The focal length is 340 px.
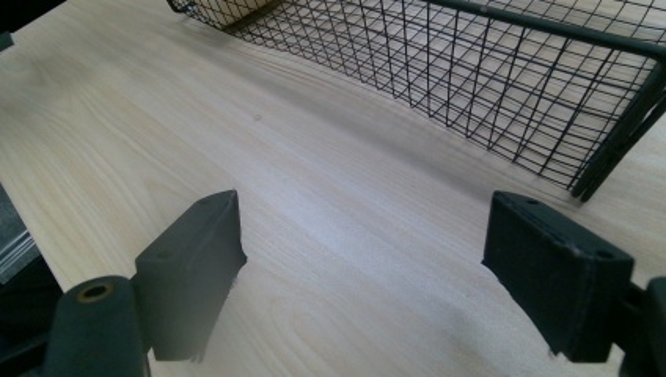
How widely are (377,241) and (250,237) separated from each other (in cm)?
6.8

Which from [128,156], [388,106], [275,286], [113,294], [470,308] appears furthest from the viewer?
[128,156]

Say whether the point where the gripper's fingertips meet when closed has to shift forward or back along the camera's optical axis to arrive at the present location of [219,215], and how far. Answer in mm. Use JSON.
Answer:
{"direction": "back", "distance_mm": 29}

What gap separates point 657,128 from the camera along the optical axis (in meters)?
0.169

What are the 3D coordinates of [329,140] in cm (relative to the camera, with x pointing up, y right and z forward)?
(2.9, -0.2, 21.0)

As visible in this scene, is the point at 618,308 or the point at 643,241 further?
the point at 643,241

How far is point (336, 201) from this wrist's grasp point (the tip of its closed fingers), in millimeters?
73

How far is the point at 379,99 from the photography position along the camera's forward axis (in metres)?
0.219

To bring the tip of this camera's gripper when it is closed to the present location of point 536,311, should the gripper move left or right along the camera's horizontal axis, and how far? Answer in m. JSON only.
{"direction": "right", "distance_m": 0.040}

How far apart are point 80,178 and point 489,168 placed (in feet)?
0.874

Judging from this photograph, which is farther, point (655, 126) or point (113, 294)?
point (655, 126)

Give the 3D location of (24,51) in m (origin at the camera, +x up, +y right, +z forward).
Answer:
(0.153, -0.343, 0.378)

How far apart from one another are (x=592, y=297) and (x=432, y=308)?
85mm

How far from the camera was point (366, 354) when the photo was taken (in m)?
0.141

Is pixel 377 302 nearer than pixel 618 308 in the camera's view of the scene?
No

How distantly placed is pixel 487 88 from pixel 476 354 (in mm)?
150

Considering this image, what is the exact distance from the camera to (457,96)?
0.207 meters

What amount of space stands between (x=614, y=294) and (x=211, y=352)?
0.496 feet

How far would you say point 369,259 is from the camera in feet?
0.535

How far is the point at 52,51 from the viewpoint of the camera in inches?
14.29

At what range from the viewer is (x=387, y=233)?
0.554 feet

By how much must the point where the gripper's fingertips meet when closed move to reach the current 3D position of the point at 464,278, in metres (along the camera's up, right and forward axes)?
(-0.033, 0.049, 0.037)

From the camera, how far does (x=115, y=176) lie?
0.763 feet

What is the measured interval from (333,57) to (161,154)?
0.467 feet

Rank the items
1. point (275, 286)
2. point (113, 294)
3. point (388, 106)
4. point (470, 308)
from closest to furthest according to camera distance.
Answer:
point (113, 294) → point (470, 308) → point (275, 286) → point (388, 106)

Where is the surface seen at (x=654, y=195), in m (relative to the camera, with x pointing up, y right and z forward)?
(-0.003, 0.144, 0.152)

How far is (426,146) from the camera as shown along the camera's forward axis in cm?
19.2
